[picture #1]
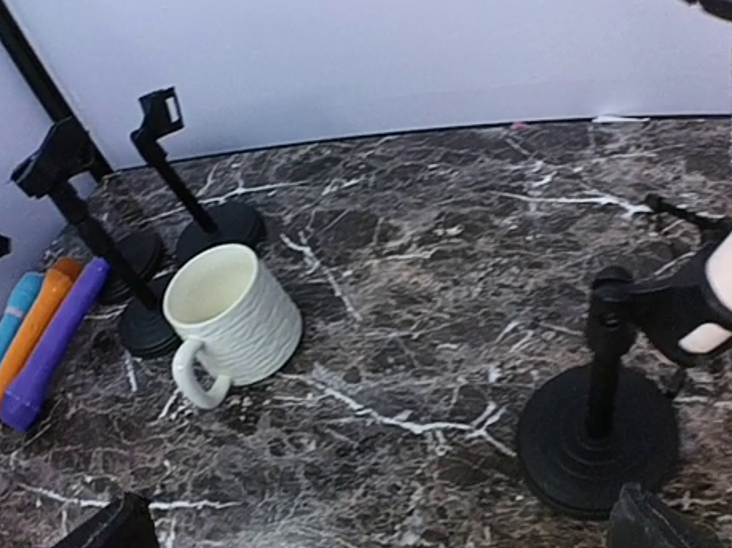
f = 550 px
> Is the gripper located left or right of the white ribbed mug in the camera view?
right
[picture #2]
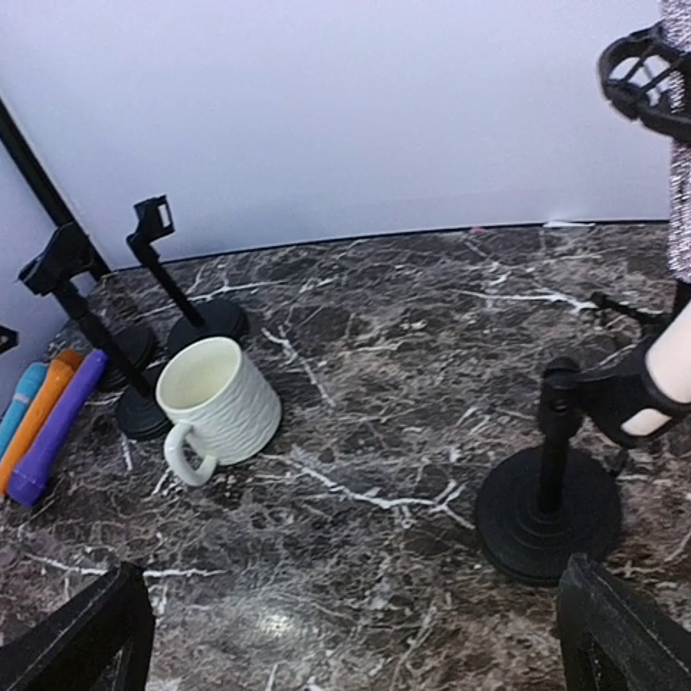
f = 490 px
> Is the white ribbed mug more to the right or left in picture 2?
left
